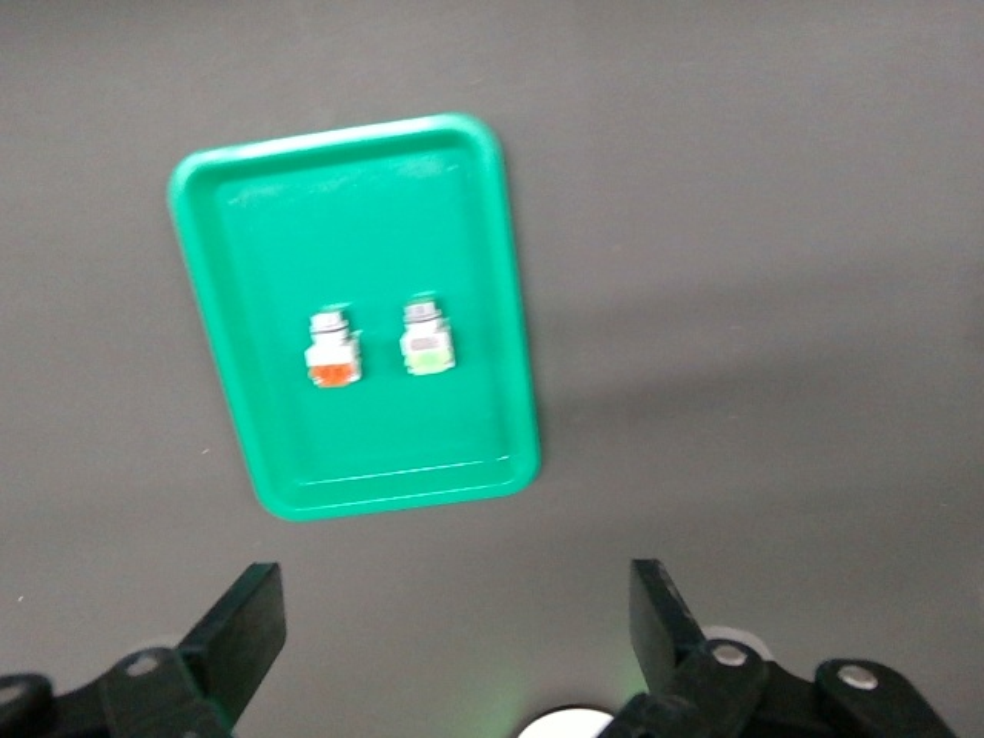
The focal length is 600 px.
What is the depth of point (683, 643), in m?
0.11
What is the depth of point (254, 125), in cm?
47.9
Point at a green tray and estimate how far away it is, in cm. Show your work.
Pixel: (366, 219)
Edge pixels: (329, 133), (385, 510)
Apparent size = sqrt((385 - 329)^2 + (510 - 133)^2) = 381 px
Real size ≈ 33.1 cm
Distance = focal length * real size / apparent size = 600 * 33.1 / 381 = 52.1 cm
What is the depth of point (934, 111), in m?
0.48
